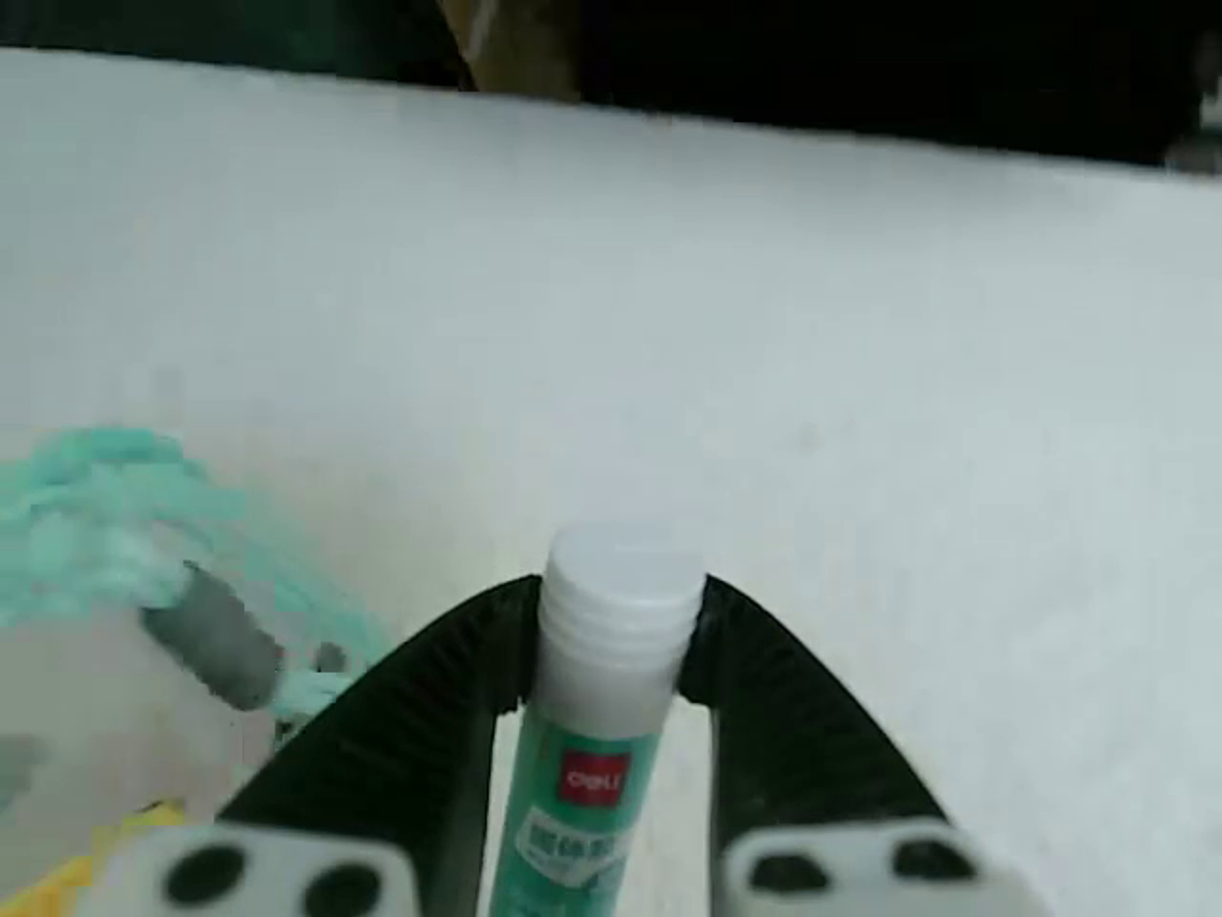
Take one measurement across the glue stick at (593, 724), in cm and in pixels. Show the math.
Actual span ≈ 2.1 cm
Endpoints: (525, 714), (657, 735)
Span in the image = √((657 - 525)² + (735 - 714)²) = 134 px
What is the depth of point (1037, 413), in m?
0.362
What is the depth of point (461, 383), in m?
0.400
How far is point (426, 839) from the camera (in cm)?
8.1
